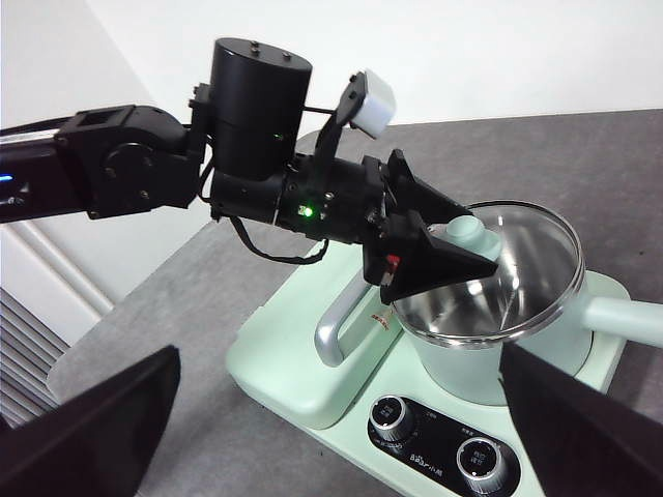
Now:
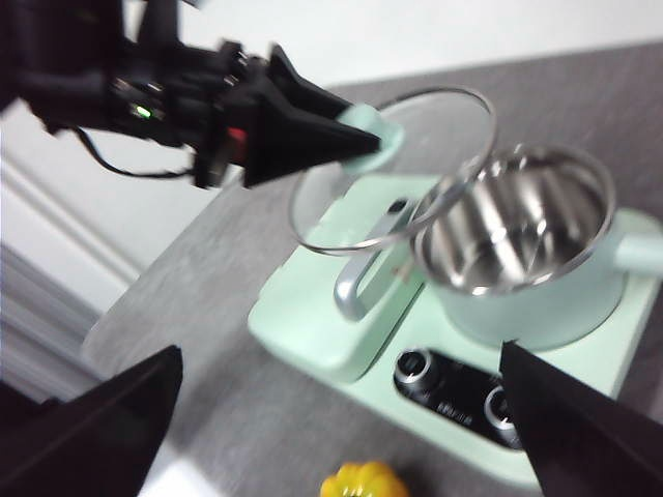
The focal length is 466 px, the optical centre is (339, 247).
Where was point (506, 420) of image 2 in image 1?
[474, 474]
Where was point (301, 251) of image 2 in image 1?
[285, 292]
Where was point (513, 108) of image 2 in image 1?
[492, 165]
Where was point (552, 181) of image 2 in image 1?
[528, 240]
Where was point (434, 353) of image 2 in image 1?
[409, 403]
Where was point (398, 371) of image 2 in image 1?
[373, 419]
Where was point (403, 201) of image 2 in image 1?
hidden
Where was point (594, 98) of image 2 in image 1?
[568, 162]
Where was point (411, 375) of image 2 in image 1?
[386, 424]
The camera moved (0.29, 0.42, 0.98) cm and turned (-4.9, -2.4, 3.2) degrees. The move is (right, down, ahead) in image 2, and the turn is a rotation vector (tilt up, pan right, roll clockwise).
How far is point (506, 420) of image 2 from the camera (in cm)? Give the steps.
Same point in image 1: (474, 474)
Lens distortion: small
Without the rotation = (474, 474) rotated by (4.9, 2.4, -3.2) degrees = (501, 421)
Shift in x = 501 − 506 = -5 px, too small to triangulate
Estimated depth ≈ 32.7 cm
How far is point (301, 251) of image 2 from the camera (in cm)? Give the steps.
Same point in image 1: (285, 292)
Lens distortion: small
Without the rotation = (285, 292) rotated by (4.9, 2.4, -3.2) degrees = (306, 254)
Shift in x = 306 − 301 = 5 px, too small to triangulate
Estimated depth ≈ 54.9 cm
